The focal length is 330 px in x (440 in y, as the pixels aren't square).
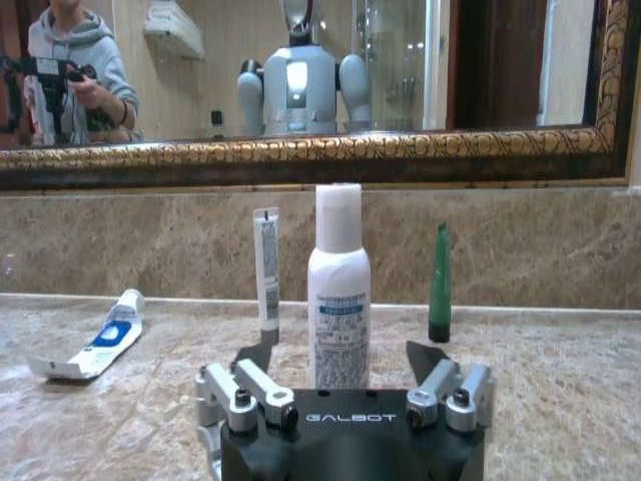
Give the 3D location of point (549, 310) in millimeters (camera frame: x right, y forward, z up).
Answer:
(304, 437, -65)

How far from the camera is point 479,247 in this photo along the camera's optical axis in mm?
443

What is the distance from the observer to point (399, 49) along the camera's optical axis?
2.30 meters

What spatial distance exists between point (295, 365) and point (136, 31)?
238.1 cm

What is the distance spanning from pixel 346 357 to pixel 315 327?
0.02m

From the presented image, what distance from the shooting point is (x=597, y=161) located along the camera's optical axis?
0.41 metres

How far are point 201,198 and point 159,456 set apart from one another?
1.013 ft

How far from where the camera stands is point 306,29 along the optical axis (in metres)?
1.22

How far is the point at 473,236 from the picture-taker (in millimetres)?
442

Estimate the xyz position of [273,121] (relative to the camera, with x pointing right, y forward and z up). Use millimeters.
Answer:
(-190, 1238, 355)

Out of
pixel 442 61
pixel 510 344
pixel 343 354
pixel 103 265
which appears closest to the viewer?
pixel 343 354

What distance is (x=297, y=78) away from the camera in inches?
47.63

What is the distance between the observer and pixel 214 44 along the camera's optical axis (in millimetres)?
2799

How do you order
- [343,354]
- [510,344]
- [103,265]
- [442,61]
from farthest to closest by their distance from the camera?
1. [442,61]
2. [103,265]
3. [510,344]
4. [343,354]

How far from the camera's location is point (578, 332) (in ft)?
1.25

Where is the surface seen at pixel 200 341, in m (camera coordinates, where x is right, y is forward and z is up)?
(-0.146, 0.384, -0.084)

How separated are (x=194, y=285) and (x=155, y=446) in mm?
279

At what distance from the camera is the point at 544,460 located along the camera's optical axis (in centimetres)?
22.0

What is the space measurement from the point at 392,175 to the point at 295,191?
0.14 m

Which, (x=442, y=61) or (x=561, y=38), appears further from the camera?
(x=442, y=61)

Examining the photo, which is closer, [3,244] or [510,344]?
[510,344]

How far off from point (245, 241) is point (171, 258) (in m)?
0.12

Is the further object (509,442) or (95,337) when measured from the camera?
(95,337)
